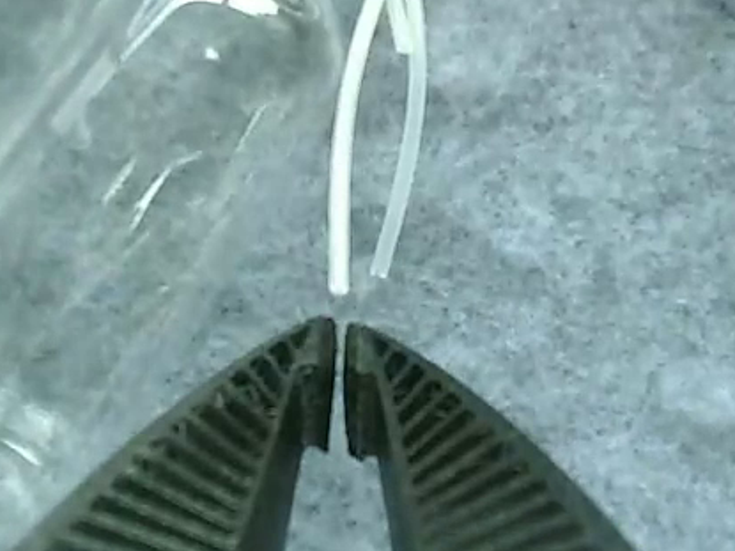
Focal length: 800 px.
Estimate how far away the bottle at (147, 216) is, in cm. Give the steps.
Real size ~ 4.7 cm
Endpoints: (22, 130), (225, 270)
Apparent size = sqrt((225 - 22)**2 + (270 - 130)**2) = 247 px
Depth = focal length * real size / apparent size = 800 * 4.7 / 247 = 15.2 cm
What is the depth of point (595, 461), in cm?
13.7
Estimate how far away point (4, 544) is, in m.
0.14
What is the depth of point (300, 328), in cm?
12.0
